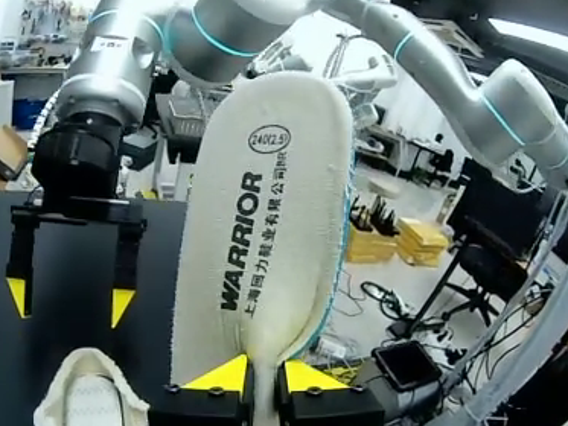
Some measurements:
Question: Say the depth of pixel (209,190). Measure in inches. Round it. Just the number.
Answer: 5

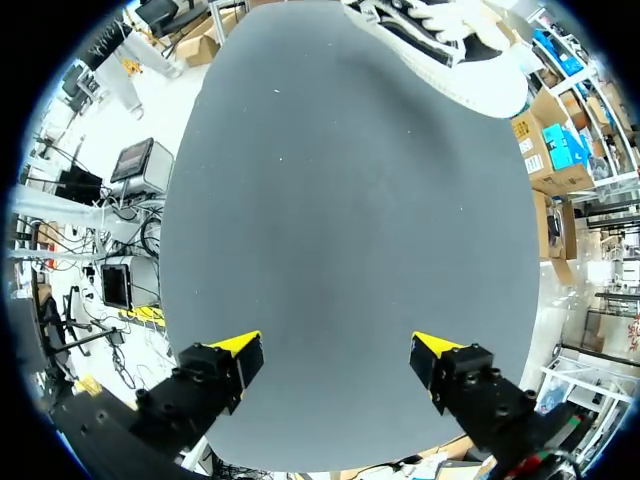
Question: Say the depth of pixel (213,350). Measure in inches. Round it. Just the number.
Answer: 3

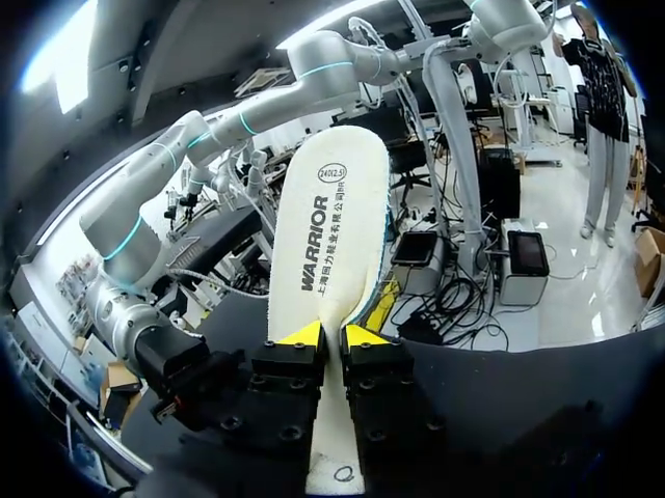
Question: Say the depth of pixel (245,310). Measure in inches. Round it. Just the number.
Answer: 19

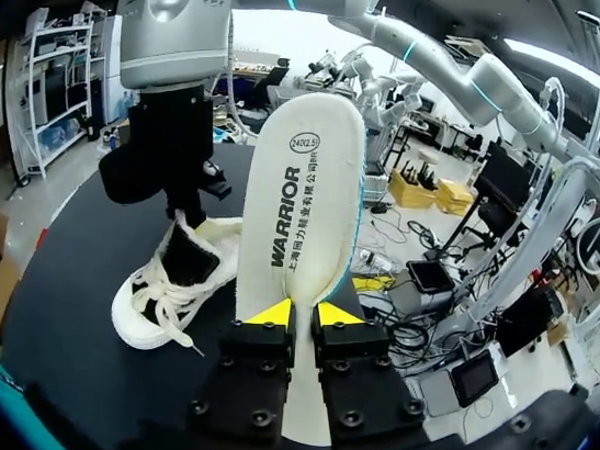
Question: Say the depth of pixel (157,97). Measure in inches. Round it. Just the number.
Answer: 5

